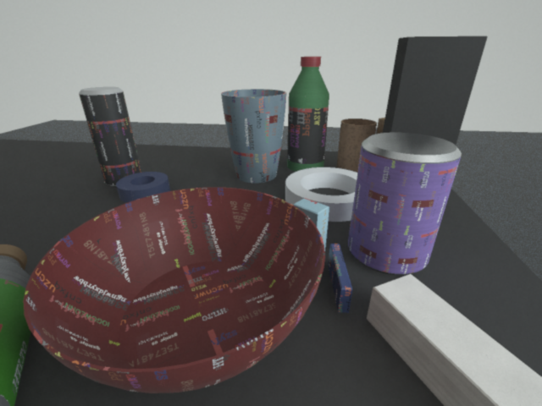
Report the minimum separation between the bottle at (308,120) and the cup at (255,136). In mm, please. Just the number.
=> 15
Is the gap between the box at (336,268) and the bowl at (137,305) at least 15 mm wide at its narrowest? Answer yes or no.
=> Yes.
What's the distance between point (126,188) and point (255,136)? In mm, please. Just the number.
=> 182
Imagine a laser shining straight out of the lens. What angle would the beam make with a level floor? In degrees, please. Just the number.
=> 27
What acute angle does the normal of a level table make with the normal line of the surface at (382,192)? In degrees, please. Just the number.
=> 90
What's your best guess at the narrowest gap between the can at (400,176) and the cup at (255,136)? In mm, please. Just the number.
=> 163
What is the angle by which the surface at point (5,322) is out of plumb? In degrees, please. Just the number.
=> 30
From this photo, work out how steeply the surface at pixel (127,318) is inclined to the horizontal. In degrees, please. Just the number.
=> 1
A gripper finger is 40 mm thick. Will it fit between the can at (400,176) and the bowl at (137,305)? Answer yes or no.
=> Yes.
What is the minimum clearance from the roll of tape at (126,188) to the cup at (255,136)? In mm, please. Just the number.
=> 98
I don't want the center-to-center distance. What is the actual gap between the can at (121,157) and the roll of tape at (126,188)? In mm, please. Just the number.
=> 5
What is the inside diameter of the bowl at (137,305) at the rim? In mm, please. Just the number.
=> 169
